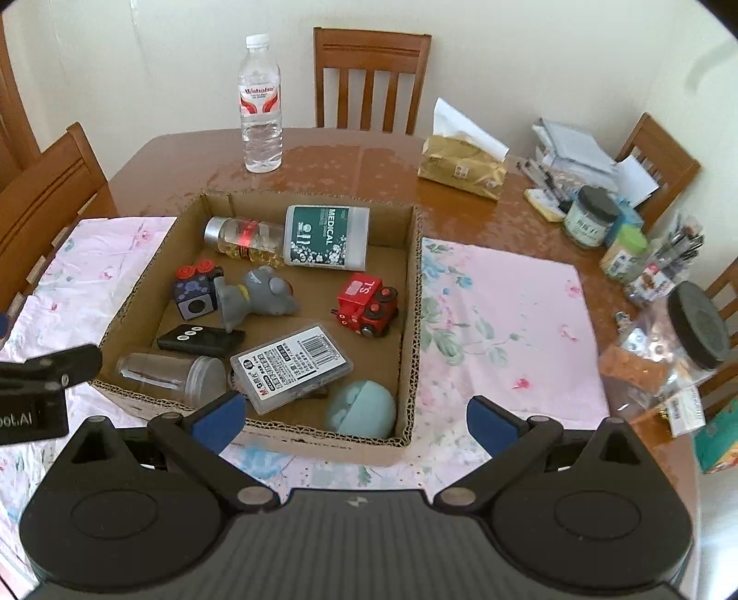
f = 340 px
### In this picture, how far from the camera is pixel 556,358?
From the lens, pixel 556,358 is about 32.6 cm away.

### what depth is pixel 623,288 at
The depth of pixel 623,288 is 39.2 cm.

### Camera distance of pixel 627,278?
Pixel 627,278 is at a depth of 38.4 cm.

### What's the distance from my viewpoint to pixel 477,319?
Pixel 477,319 appears at a camera distance of 34.9 cm.

### Which has the lower depth value, pixel 401,141 or pixel 148,70?
Between pixel 401,141 and pixel 148,70, the one that comes first in depth is pixel 401,141.

### Pixel 533,122 is how far from the camera?
The distance from the camera to pixel 533,122 comes out to 104.5 cm.

